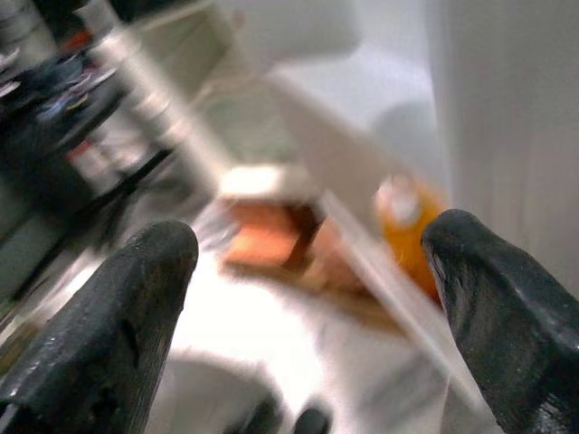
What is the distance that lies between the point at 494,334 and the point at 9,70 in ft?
4.784

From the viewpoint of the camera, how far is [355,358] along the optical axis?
80.1 centimetres

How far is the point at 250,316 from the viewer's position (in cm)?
96.3

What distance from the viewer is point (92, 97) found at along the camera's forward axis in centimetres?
118.1

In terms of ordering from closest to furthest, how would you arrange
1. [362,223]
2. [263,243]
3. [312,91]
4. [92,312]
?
[92,312]
[312,91]
[362,223]
[263,243]

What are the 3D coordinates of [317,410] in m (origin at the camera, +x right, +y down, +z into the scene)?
(0.063, 0.419, 0.763)

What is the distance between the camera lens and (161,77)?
31.49 inches

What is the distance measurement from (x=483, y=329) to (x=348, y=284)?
2.501 ft

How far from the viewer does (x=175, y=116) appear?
0.834 metres

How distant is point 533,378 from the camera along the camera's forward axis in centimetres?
6.1

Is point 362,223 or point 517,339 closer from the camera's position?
point 517,339

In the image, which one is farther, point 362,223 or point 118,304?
point 362,223

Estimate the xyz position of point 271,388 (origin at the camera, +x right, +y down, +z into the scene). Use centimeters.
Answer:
(-3.7, 40.1, 82.7)

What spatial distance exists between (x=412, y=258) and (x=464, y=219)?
341 millimetres

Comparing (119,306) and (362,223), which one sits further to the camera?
(362,223)

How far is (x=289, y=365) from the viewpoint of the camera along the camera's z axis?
2.765 feet

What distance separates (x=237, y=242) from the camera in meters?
1.064

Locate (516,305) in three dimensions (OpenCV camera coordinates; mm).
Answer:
(40, 16, 64)

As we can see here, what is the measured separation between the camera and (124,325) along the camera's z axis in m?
0.062

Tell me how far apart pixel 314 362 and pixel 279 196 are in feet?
1.281

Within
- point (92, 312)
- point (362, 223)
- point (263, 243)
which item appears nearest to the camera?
point (92, 312)

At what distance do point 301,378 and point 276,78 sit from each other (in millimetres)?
669

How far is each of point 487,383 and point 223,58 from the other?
908 mm
